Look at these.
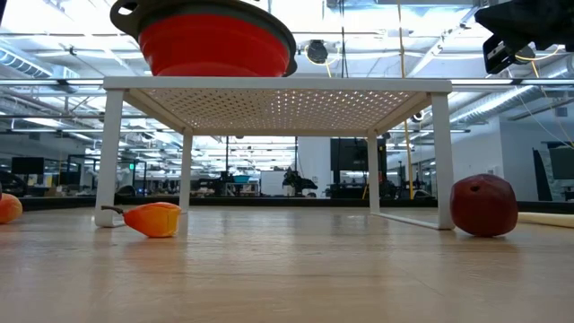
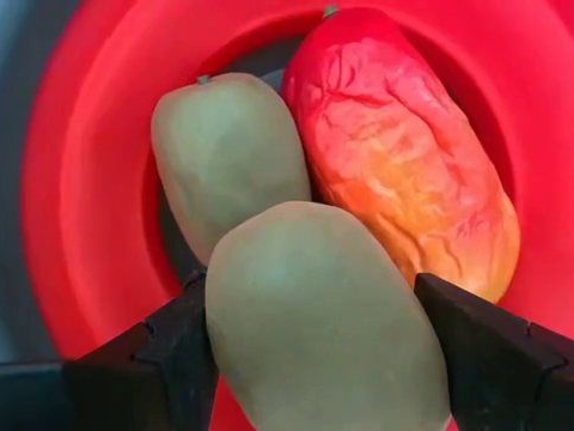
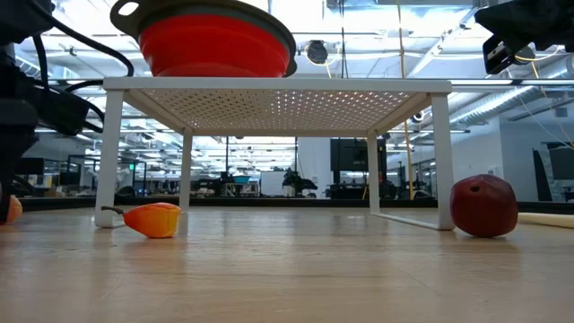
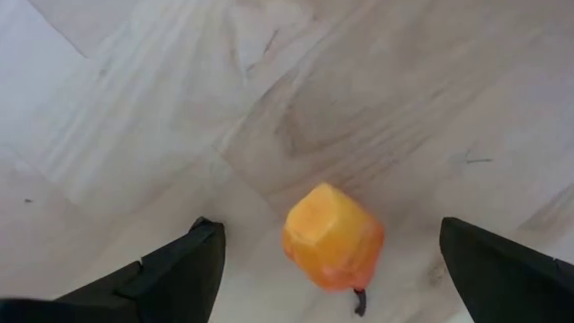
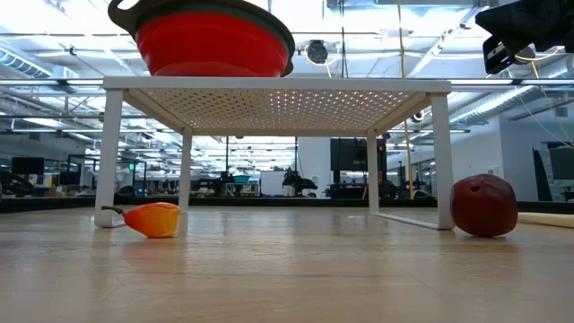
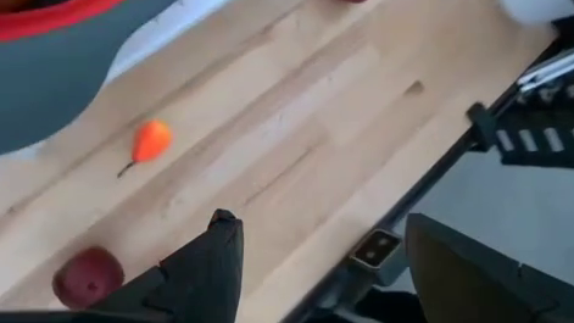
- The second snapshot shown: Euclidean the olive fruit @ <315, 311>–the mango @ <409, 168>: 6.1 cm
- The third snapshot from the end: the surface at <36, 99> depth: 11.1 cm
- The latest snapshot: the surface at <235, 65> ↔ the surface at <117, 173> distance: 14.0 cm
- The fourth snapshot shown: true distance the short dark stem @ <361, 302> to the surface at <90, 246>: 10.0 cm
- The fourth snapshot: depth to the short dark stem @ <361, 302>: 11.6 cm
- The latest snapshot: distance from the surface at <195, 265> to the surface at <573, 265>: 265.8 cm
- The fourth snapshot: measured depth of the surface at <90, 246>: 11.9 cm
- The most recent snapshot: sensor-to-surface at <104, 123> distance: 31.7 cm
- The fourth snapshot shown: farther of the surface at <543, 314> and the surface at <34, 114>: The surface at <34, 114>
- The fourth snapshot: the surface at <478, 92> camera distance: 10.5 cm
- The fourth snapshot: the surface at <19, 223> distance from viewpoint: 11.9 cm
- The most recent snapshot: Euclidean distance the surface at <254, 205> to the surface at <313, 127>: 9.8 cm
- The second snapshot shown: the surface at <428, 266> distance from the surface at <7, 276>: 11.7 cm
